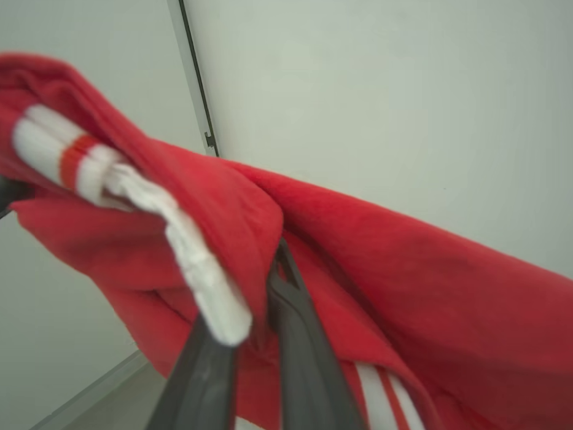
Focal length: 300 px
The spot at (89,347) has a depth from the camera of 0.571 m.
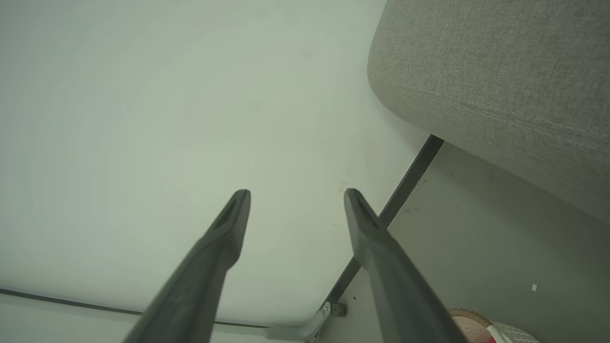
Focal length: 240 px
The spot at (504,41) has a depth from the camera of 0.174 m.
